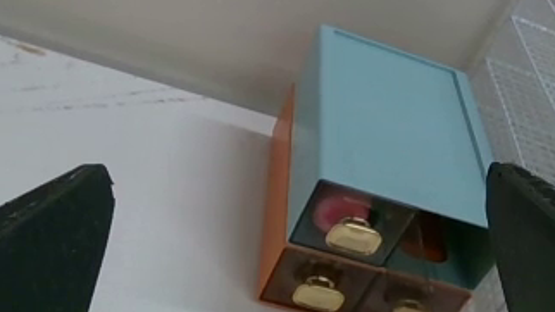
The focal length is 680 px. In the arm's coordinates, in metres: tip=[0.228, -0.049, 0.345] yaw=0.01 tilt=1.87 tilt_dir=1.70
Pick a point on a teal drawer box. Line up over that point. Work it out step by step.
Teal drawer box: pixel (390, 142)
Spot straight below the gripper: below the picture
Gap right in the picture ~ 0.138 m
Gap up in the picture ~ 0.325 m
Picture right, in the arm's axes = (cos(yaw), sin(yaw)) = (cos(0.01), sin(0.01)) = (1.000, 0.010)
Picture up, in the arm's axes = (-sin(yaw), cos(yaw)) = (-0.010, 1.000)
Move = gap right * picture right + gap up * picture up = 0.138 * (1.000, 0.010) + 0.325 * (-0.010, 1.000) = (0.135, 0.326) m
New position = tip + move = (0.228, -0.049) + (0.135, 0.326) = (0.363, 0.277) m
Distance to move = sqrt(0.135**2 + 0.326**2) = 0.353 m
Lined up to begin with (within 0.02 m)? 0.353 >= 0.02, so no
